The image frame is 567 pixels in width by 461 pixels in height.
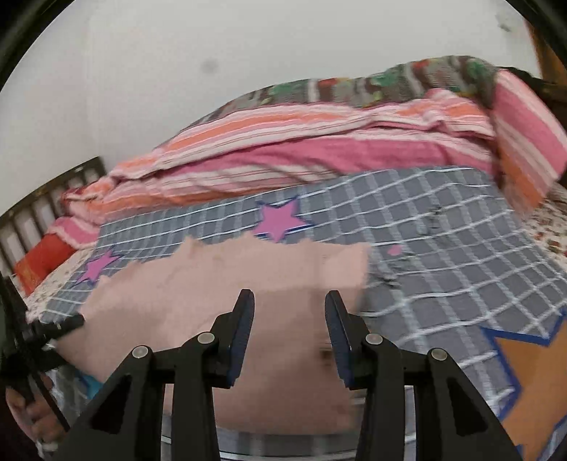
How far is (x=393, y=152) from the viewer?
1.209 ft

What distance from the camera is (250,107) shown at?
20.23 inches

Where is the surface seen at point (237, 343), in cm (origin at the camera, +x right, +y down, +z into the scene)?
(-1.8, 4.5, 8.0)

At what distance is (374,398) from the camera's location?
0.047 meters

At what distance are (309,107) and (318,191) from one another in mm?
227

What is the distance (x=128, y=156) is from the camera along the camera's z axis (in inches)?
35.82

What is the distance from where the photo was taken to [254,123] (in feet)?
1.480

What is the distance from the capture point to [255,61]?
543mm

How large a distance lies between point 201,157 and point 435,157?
1.621ft

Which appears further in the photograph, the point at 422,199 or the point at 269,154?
the point at 269,154

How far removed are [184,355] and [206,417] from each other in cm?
2.8

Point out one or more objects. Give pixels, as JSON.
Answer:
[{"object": "orange star", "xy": [531, 377]}, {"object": "slatted headboard", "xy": [37, 206]}]

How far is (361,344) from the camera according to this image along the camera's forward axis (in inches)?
2.87

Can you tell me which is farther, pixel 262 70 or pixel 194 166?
pixel 262 70

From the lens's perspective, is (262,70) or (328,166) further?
(262,70)

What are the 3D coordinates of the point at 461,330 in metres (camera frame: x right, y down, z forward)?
(0.144, 0.079, 0.126)

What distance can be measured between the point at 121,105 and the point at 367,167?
115.8 cm

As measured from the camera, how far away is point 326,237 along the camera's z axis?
32.2 centimetres
